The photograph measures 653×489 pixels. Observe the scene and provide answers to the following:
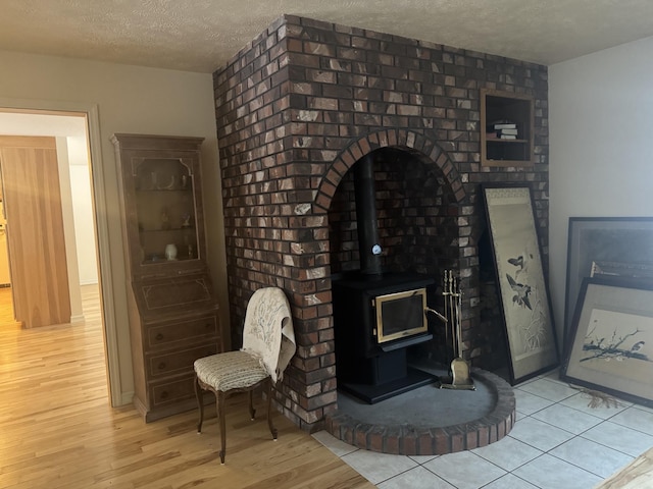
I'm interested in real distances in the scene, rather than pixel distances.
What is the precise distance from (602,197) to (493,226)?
2.99 feet

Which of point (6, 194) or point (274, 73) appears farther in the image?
point (6, 194)

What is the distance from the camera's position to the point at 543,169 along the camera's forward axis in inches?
153

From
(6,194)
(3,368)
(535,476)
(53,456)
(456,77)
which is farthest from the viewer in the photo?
(6,194)

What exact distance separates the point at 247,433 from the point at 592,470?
1.89 m

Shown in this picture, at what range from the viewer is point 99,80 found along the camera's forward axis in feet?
10.7

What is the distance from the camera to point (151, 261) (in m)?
3.28

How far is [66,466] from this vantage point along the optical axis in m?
2.61

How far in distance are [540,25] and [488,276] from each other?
1779 millimetres

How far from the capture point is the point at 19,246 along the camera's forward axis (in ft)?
18.7

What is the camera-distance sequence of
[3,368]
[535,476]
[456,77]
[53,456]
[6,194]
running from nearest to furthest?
[535,476]
[53,456]
[456,77]
[3,368]
[6,194]

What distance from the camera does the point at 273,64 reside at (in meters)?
2.75

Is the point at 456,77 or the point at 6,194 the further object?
the point at 6,194

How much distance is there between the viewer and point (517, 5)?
8.51ft

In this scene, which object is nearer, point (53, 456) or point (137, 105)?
point (53, 456)

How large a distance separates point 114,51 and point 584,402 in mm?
3849

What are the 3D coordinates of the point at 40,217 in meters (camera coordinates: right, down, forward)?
(-3.57, -0.34, 5.83)

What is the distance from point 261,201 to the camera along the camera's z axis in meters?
3.06

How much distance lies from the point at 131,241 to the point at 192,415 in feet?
4.09

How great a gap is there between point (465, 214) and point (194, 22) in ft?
7.11

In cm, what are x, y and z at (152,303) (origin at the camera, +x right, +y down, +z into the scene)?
(-118, 40, 318)

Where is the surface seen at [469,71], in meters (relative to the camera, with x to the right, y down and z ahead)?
(1.03, -1.24, 3.36)

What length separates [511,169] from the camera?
145 inches
